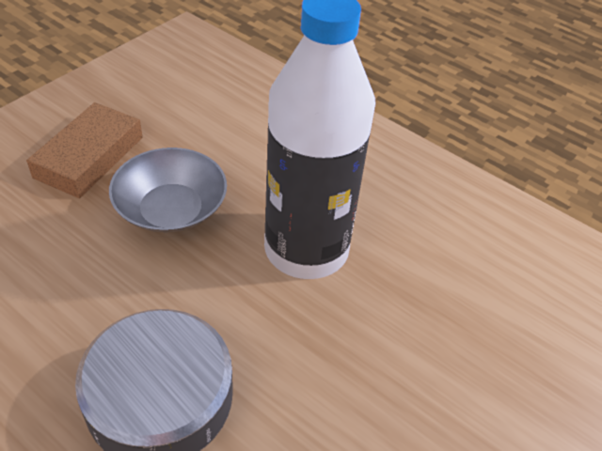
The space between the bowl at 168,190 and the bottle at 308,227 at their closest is 3 cm.
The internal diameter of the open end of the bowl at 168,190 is 8 cm.
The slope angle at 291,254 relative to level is 90 degrees.
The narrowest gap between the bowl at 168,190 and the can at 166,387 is 7 cm.
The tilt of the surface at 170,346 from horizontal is 0 degrees.
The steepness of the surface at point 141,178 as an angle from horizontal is 43 degrees.
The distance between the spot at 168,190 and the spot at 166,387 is 18 cm.
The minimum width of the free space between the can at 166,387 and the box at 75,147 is 14 cm.
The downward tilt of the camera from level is 48 degrees.
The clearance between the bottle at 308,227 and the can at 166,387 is 8 cm.
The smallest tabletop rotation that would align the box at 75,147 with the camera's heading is 22 degrees.
